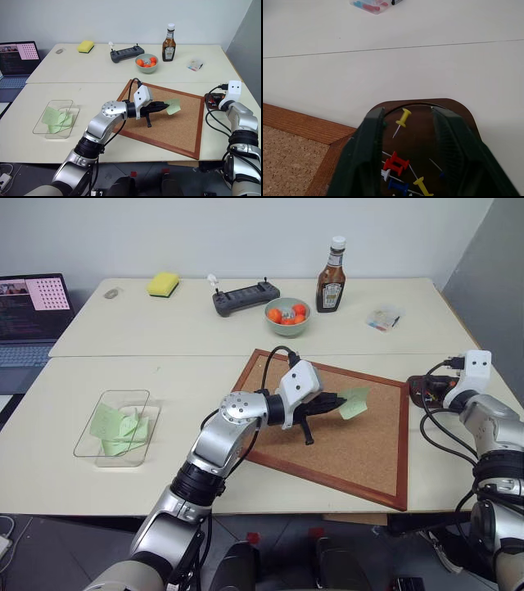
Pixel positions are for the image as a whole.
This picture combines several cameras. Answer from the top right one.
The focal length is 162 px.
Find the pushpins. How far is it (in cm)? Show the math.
Pixel: (398, 160)
Opposite edges: (386, 152), (407, 165)
Size in pixels = sqrt((407 - 386)^2 + (165 - 152)^2) = 25 px
Real size: about 2.2 cm
Depth = focal length * real size / size in pixels = 162 * 2.2 / 25 = 14.3 cm
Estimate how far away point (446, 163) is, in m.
0.075
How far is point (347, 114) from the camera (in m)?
0.173
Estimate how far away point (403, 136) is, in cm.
15.3
